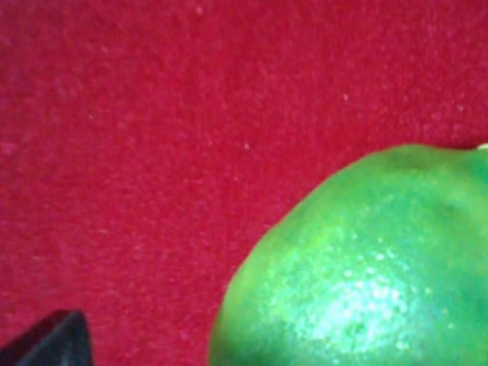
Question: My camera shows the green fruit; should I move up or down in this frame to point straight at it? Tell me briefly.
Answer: Up from the camera's view.

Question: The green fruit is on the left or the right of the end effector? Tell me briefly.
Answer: For the green fruit, it's right.

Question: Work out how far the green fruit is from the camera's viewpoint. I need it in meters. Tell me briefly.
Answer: Around 0.111 m.

